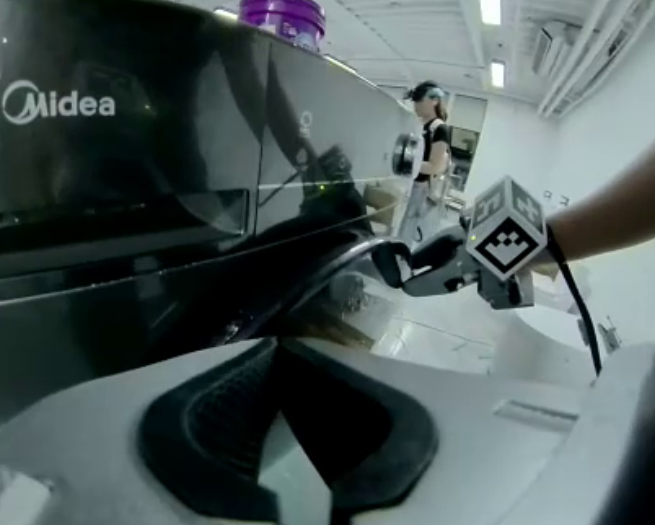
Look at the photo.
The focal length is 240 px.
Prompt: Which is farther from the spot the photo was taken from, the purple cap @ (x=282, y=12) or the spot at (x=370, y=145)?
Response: The purple cap @ (x=282, y=12).

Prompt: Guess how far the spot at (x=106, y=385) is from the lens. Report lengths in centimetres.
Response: 6.0 cm.

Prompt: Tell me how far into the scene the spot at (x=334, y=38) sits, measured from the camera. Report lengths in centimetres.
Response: 317.4 cm.

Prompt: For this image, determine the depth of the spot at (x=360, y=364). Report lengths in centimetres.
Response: 9.2 cm.

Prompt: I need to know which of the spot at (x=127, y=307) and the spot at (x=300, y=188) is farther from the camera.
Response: The spot at (x=300, y=188).

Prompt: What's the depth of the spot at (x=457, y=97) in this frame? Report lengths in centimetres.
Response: 427.0 cm.

